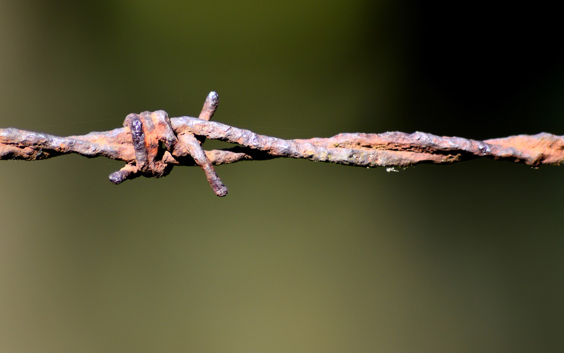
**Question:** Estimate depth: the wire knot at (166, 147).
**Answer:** 0.122 metres

